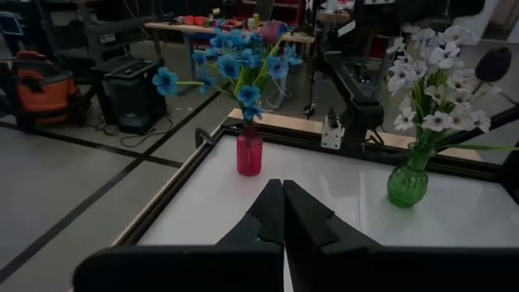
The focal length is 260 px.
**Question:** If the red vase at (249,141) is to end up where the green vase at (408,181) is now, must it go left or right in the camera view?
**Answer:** right

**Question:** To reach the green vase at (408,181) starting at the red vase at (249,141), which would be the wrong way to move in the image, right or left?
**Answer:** left

